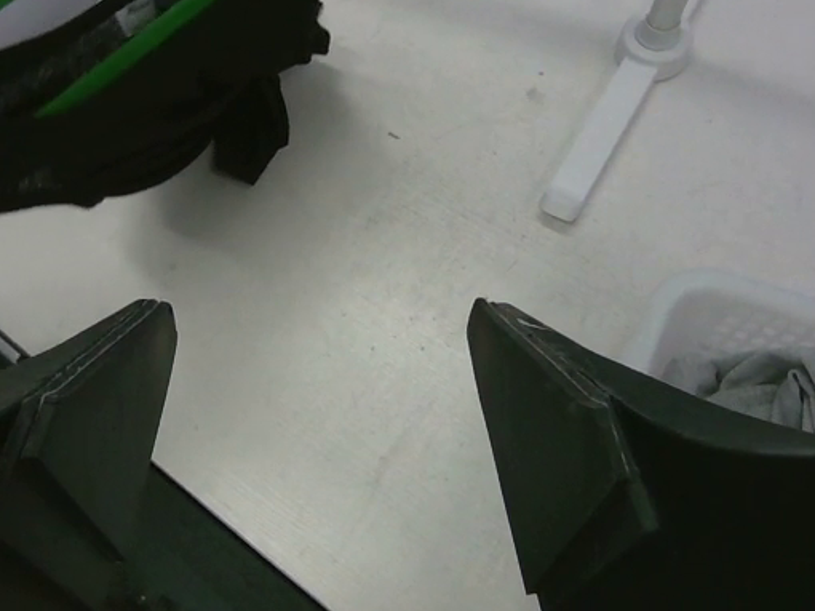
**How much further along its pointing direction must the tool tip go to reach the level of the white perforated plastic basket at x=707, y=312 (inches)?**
around 5.0 inches

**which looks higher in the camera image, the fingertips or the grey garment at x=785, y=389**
the fingertips

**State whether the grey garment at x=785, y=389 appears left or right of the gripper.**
right

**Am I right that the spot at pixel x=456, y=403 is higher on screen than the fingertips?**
no

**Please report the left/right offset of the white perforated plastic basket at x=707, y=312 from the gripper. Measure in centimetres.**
right 24.1 centimetres

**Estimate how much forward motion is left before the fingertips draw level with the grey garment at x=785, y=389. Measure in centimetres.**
around 8.3 centimetres

